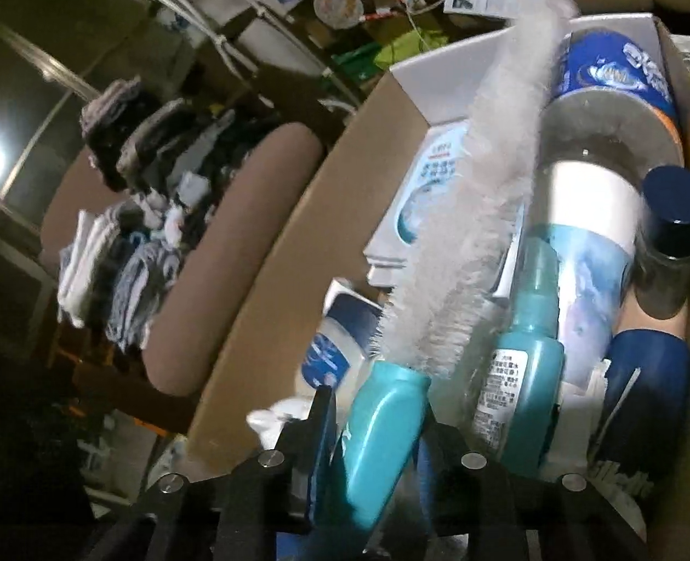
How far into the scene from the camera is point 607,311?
0.385 feet

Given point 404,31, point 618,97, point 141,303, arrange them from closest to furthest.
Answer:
point 618,97 < point 141,303 < point 404,31

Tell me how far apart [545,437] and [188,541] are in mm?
123

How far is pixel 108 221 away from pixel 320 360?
723 mm

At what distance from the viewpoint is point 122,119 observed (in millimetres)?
726

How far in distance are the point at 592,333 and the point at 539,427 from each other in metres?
0.051

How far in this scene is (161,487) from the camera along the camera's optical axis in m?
0.063

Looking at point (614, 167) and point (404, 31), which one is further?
point (404, 31)

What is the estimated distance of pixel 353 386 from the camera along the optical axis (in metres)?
0.175

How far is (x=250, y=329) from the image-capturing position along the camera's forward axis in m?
0.222

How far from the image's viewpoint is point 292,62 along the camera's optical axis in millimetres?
1236

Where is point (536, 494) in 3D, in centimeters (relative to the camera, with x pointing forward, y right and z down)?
(6.1, 4.7, 5.2)

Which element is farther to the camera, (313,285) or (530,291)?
(313,285)

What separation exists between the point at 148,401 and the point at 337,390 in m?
0.624

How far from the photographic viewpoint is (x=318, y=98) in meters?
0.779

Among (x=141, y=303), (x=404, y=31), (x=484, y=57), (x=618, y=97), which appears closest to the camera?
(x=618, y=97)

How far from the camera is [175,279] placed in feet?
2.339

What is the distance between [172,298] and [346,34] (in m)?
1.334

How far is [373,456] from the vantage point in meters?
0.086

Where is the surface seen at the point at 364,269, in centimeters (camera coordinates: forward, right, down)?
(27.8, 1.6, -0.9)

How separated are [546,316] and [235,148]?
33.41 inches

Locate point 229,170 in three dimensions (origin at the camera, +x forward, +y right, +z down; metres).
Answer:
(0.789, -0.292, -0.280)

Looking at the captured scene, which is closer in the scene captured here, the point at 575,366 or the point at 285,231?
the point at 575,366
